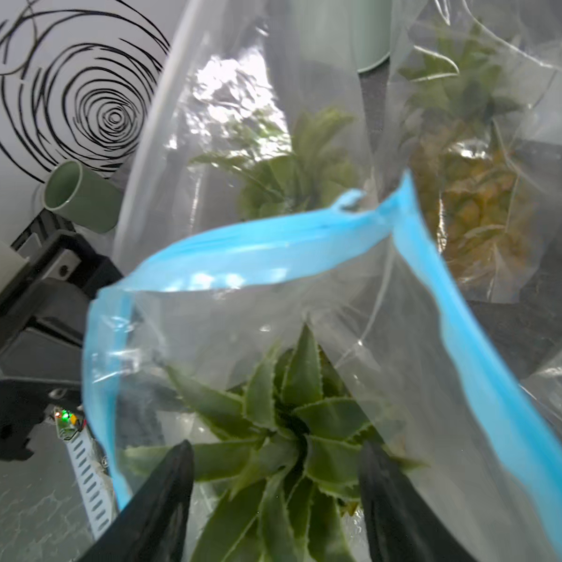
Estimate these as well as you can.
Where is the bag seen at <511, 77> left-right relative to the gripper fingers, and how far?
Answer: right: 16.1 cm
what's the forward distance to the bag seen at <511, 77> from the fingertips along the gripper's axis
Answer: around 19.0 cm
